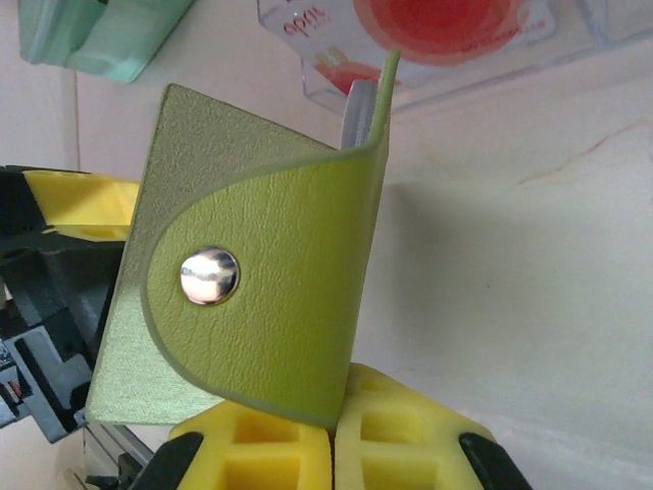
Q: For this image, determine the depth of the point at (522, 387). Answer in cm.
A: I'd say 13.5 cm.
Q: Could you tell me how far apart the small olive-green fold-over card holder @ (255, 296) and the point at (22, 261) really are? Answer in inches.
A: Estimated: 3.2 in.
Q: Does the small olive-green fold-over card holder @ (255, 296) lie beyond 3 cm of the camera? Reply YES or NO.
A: YES
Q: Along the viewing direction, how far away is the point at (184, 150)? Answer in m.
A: Around 0.108 m.
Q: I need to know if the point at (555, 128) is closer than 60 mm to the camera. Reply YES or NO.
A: NO
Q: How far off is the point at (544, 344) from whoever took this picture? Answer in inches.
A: Depth: 5.1 in.
